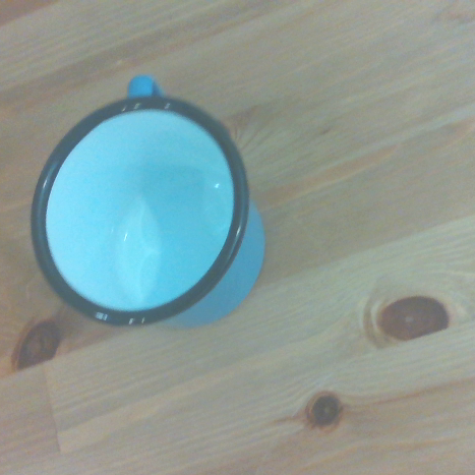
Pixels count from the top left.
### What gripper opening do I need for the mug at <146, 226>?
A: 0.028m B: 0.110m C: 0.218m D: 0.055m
B: 0.110m

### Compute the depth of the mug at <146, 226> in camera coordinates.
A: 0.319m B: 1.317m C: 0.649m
A: 0.319m

